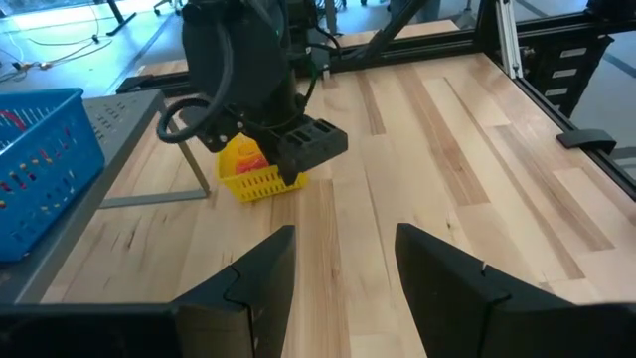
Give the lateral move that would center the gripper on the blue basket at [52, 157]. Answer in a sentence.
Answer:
In the left-right direction, the blue basket at [52, 157] is displaced from the claw by 18.1 cm to the left.
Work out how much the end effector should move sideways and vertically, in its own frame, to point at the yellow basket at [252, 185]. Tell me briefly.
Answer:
It's 9.3 cm to the left and 8.2 cm down.
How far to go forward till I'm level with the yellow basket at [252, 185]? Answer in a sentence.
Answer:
The approach depth from the fingertips to the yellow basket at [252, 185] is about 27.0 cm.
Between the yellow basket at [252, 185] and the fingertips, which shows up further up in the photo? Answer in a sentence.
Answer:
The yellow basket at [252, 185] is further up in the photo.
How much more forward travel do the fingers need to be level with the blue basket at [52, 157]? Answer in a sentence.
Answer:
The gripper's remaining advance to be level with the blue basket at [52, 157] is 9.8 cm.
